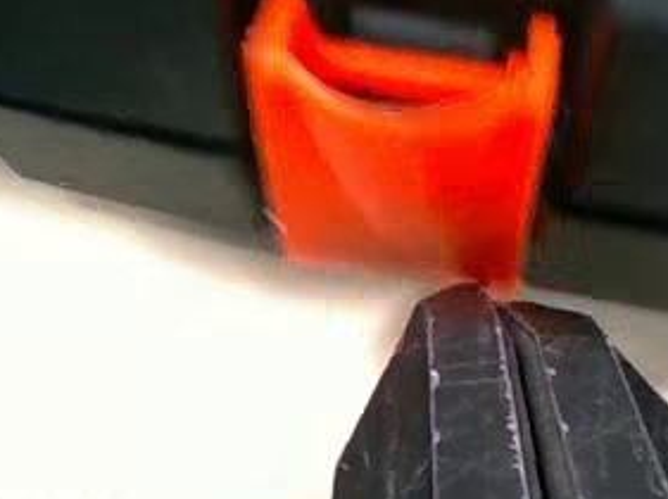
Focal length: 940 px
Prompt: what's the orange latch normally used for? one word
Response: Fastening

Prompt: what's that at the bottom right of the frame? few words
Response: Scuffed black gripper fingers

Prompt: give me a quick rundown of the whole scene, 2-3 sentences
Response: A bright orange latch sits on the side of a dark, case-like object, with a plain white surface below it. Two scuffed black gripper fingers reach in from the bottom right, with their tips near the lower edge of the latch. The view is close-up and a bit blurry.

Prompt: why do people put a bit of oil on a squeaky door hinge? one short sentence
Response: Oil reduces the friction that makes the hinge squeak.

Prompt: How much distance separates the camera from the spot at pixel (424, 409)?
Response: 71 mm.

